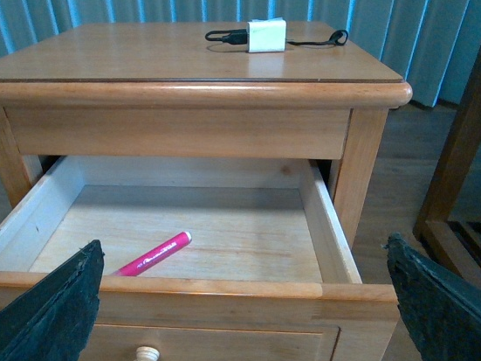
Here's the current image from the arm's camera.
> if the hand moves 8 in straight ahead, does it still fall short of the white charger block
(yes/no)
yes
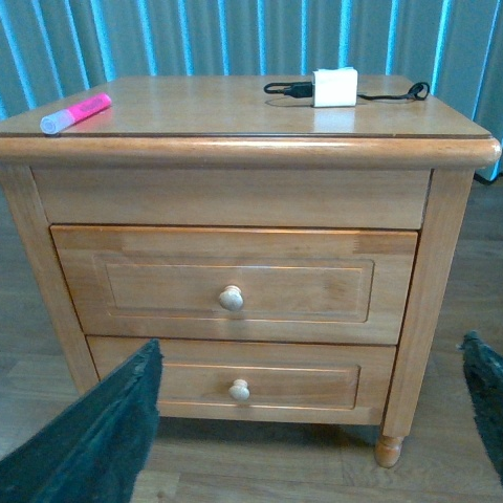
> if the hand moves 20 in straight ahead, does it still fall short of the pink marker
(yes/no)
no
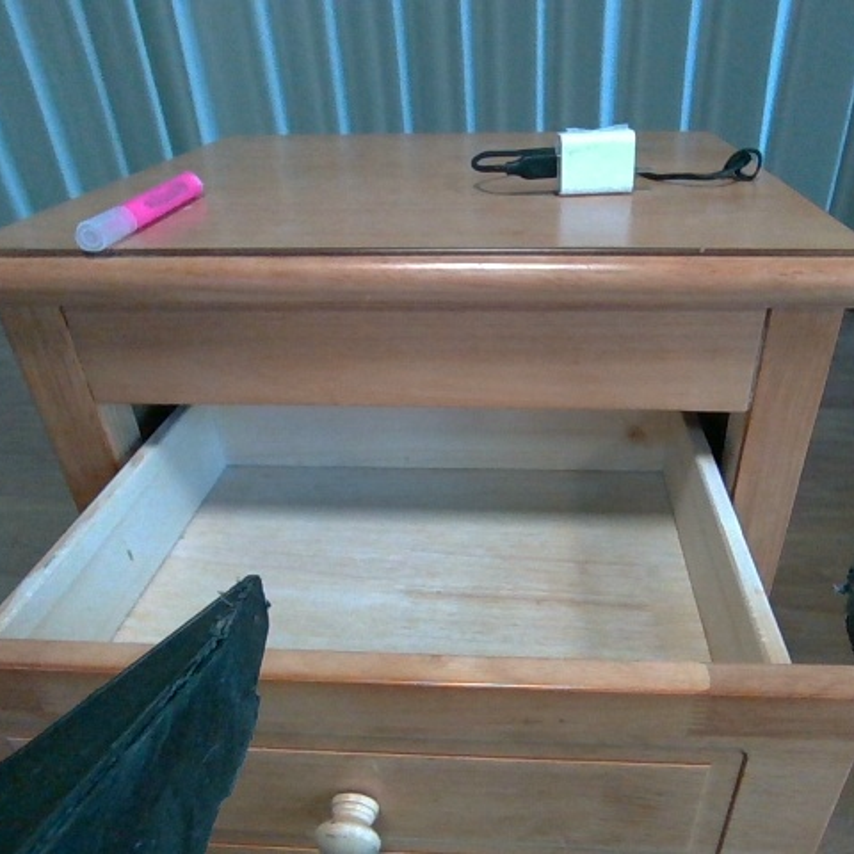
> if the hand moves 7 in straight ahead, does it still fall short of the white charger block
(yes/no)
yes
